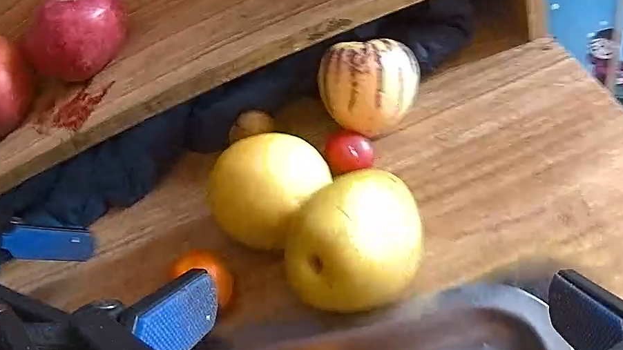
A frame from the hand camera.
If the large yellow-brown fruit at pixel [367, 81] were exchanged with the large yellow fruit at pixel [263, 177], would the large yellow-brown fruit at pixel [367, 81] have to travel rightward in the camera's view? No.
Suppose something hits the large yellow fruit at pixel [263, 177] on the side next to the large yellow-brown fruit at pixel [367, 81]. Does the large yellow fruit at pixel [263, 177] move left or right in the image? Left.
